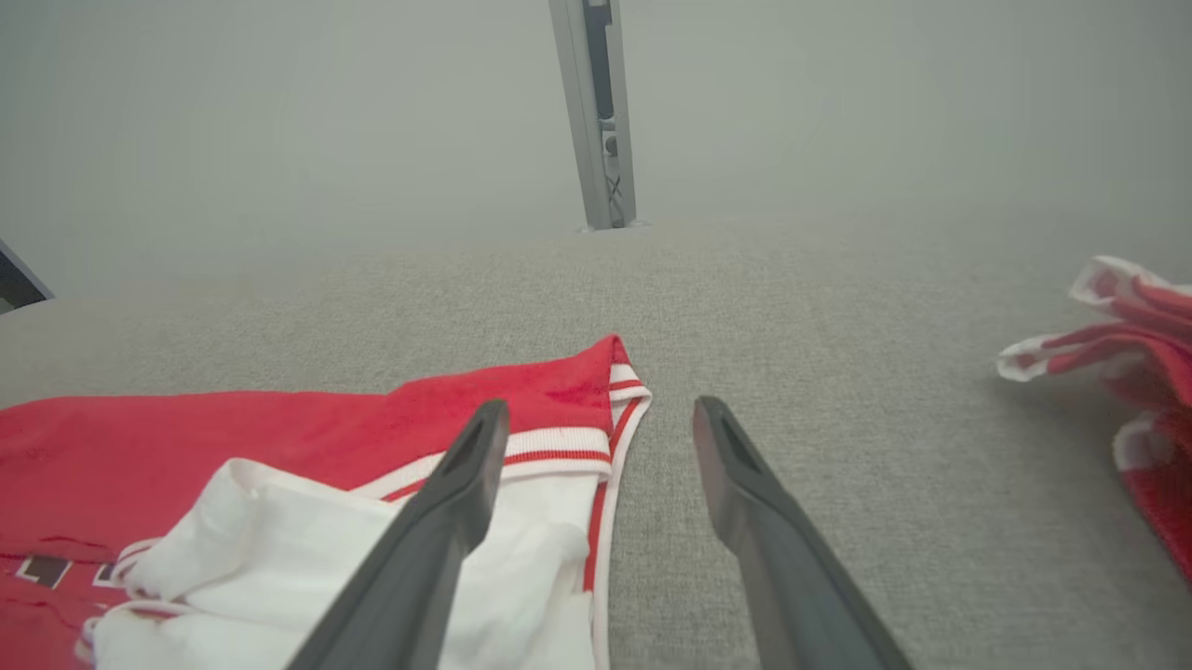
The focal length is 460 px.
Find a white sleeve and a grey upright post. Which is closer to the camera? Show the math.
White sleeve: at (307, 558), depth: about 12.8 cm
Grey upright post: at (590, 116), depth: about 56.1 cm
Compare the depths: 12.8 < 56.1
Answer: white sleeve
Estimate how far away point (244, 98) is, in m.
0.566
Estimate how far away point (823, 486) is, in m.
0.152
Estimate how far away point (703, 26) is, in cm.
49.3
